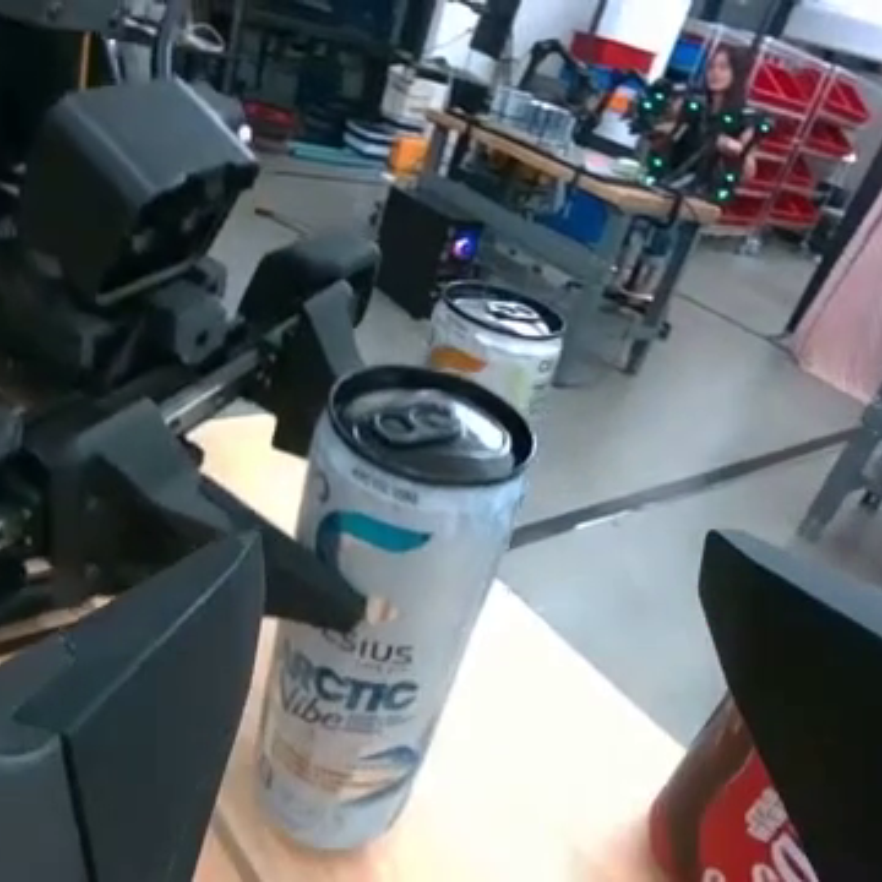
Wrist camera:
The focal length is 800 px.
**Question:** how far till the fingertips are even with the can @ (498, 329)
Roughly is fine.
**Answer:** 218 mm.

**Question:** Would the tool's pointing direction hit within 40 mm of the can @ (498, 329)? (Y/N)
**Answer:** Y.

